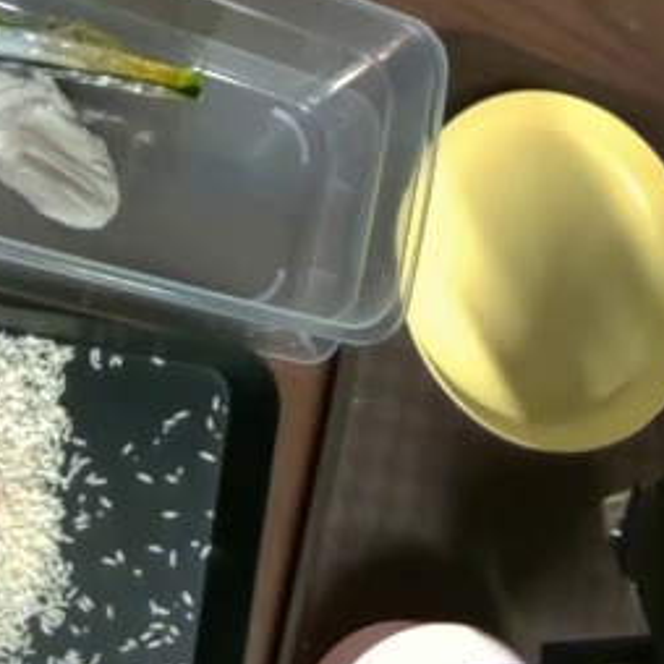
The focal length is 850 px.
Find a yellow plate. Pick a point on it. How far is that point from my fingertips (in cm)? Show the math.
Where the fingertips would meet: at (230, 526), depth: about 9.5 cm
Yellow plate: at (555, 315), depth: about 45.0 cm
Ahead = object depth - fingertip depth = 45.0 - 9.5 = 35.5 cm
Right of the fingertips: about 16.9 cm
Down from the fingertips: about 1.4 cm
Straight-line distance = sqrt(ahead^2 + right^2 + down^2) = sqrt(35.5^2 + 16.9^2 + 1.4^2) = 39.3 cm
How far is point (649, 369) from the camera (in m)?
0.45
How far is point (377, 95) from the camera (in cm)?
37.6
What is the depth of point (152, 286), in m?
0.29
